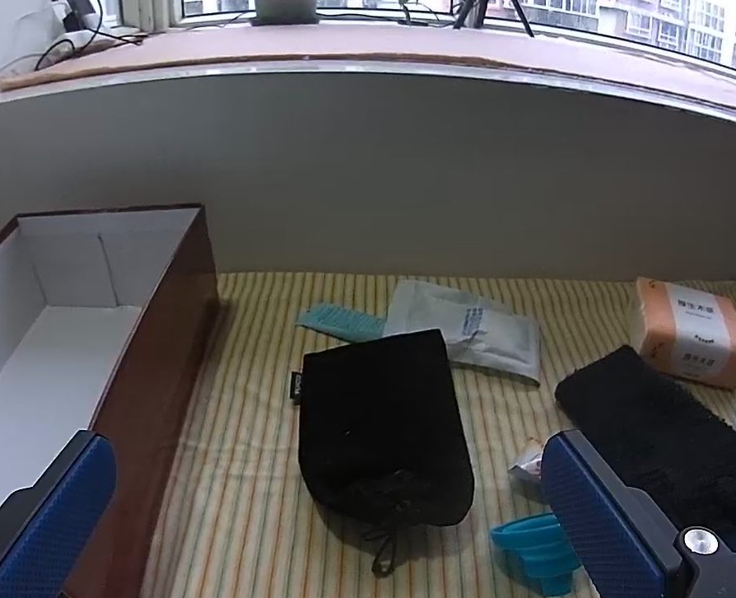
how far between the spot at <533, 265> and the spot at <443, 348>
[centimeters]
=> 17.0 cm
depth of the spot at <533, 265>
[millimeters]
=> 465 mm
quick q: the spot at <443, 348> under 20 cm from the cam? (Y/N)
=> N
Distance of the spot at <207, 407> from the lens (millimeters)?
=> 335 mm
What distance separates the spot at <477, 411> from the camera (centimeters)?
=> 33.8 cm
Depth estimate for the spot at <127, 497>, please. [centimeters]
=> 21.9 cm
